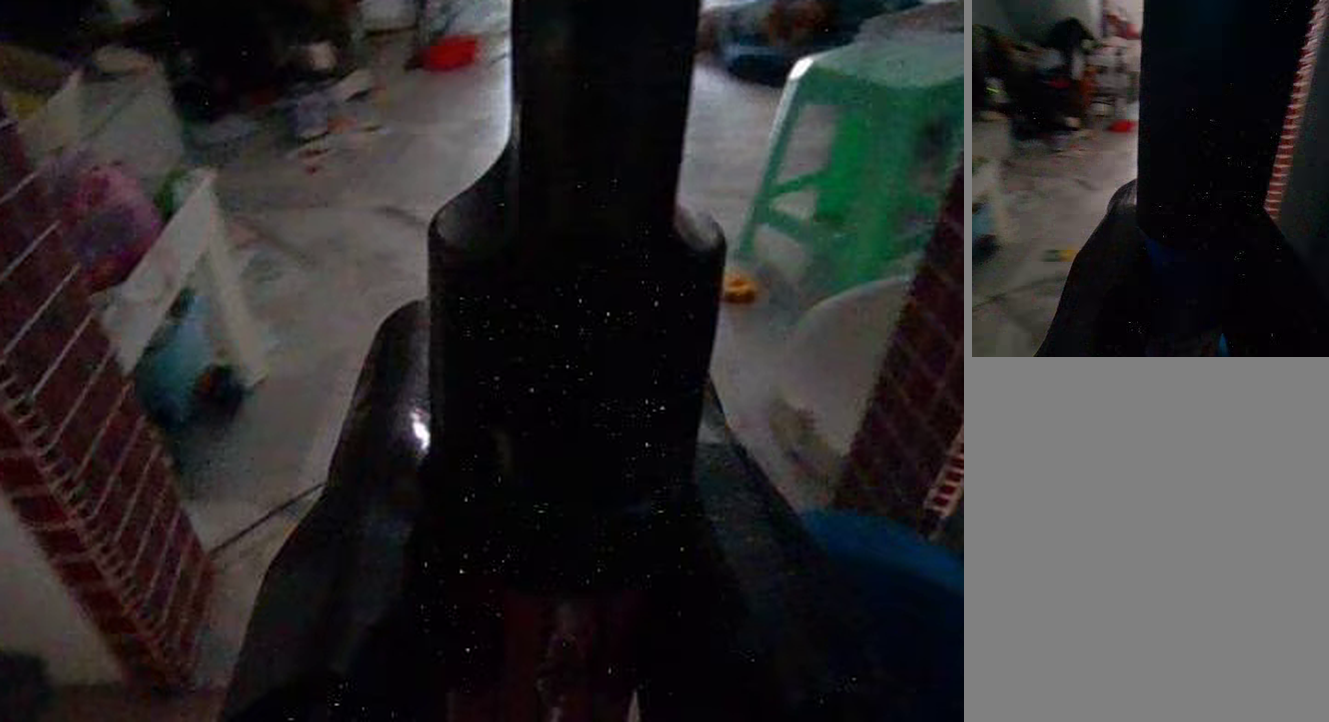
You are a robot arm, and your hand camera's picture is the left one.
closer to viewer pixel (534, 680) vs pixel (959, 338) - Pixel (534, 680)
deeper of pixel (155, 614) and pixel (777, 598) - Pixel (155, 614)
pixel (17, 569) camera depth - 77.9 cm
